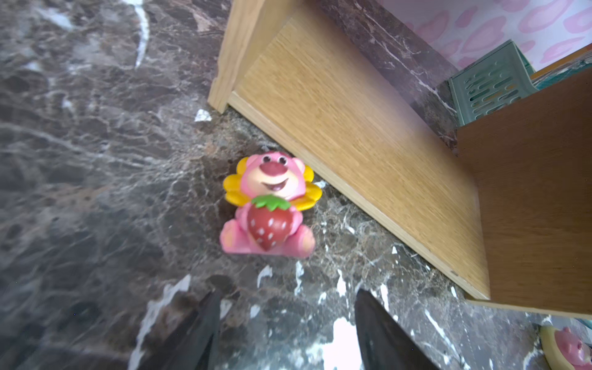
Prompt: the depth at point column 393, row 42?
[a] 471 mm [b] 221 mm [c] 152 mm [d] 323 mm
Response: d

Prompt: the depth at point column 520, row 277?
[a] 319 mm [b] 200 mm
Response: b

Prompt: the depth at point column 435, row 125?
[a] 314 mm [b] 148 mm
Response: a

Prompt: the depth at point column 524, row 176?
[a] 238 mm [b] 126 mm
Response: a

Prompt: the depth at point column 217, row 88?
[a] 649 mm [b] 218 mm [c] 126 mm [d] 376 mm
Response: c

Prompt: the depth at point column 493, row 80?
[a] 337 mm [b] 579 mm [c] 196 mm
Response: a

